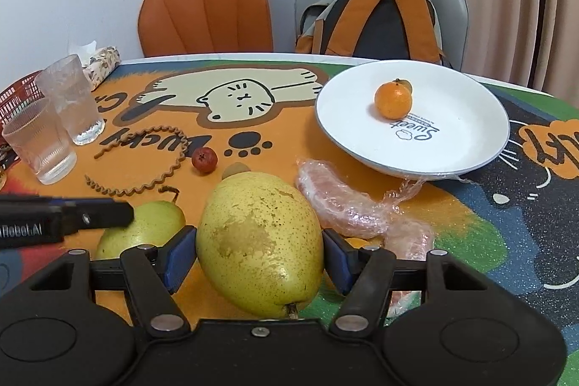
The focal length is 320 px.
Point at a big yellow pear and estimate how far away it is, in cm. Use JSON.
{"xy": [260, 240], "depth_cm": 11.1}
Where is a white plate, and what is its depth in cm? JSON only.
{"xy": [458, 130], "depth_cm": 29.1}
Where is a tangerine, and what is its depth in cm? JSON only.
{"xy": [393, 100], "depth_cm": 31.0}
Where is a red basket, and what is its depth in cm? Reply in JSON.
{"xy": [4, 103], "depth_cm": 48.2}
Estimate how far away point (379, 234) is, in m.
0.224
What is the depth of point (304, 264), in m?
0.109
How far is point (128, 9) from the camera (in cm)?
95.9
